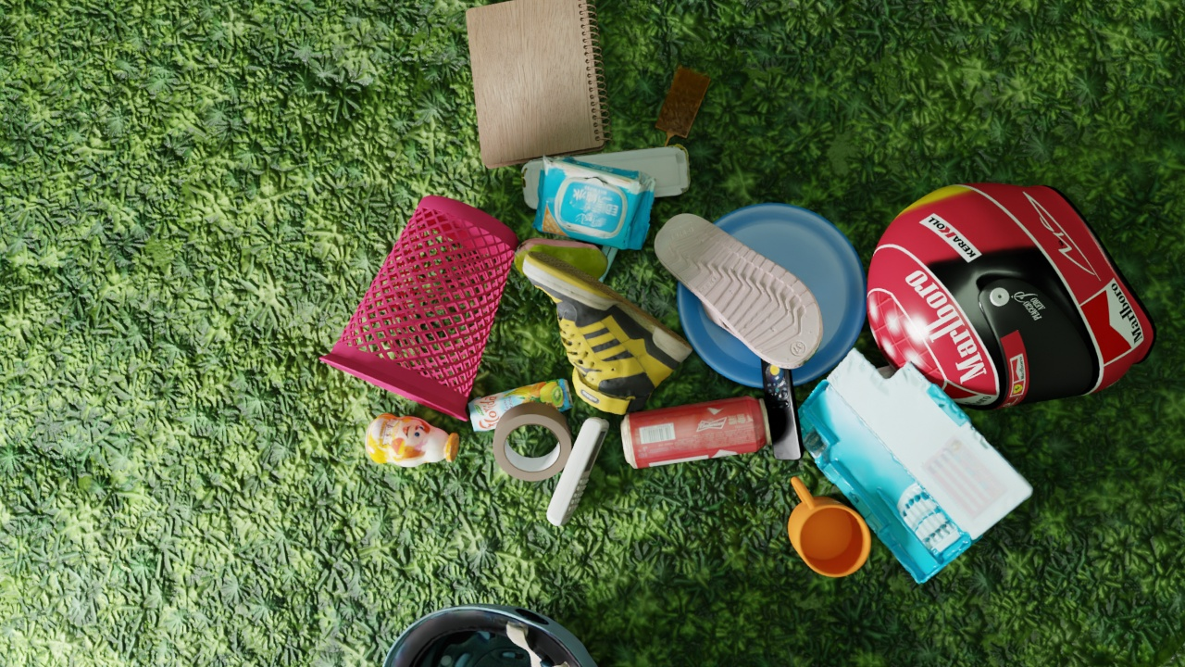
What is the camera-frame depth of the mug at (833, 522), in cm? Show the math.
Opposite edges: (791, 478), (854, 572)
Actual span parallel to the image plane ~ 12.9 cm
Span in the image = sqrt((854 - 791)**2 + (572 - 478)**2) = 113 px
Focal length ~ 850 px
Depth = focal length * actual span / span in the image = 850 * 12.9 / 113 = 97.0 cm
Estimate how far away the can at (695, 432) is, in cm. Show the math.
Opposite edges: (621, 442), (768, 422)
Actual span parallel to the image plane ~ 17.5 cm
Span in the image = sqrt((768 - 621)**2 + (442 - 422)**2) = 148 px
Depth = focal length * actual span / span in the image = 850 * 17.5 / 148 = 100.5 cm
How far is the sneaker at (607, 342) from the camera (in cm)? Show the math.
Opposite edges: (523, 257), (679, 366)
Actual span parallel to the image plane ~ 22.1 cm
Span in the image = sqrt((679 - 523)**2 + (366 - 257)**2) = 190 px
Depth = focal length * actual span / span in the image = 850 * 22.1 / 190 = 98.9 cm
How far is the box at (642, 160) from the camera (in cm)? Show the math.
Opposite edges: (523, 187), (689, 170)
Actual span parallel to the image plane ~ 20.9 cm
Span in the image = sqrt((689 - 523)**2 + (187 - 170)**2) = 167 px
Depth = focal length * actual span / span in the image = 850 * 20.9 / 167 = 106.4 cm
